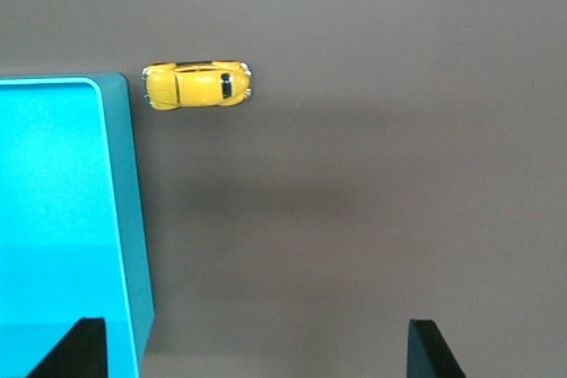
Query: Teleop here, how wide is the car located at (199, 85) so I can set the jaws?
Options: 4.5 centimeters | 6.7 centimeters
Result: 4.5 centimeters
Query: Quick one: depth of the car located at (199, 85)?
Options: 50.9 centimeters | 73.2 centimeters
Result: 50.9 centimeters
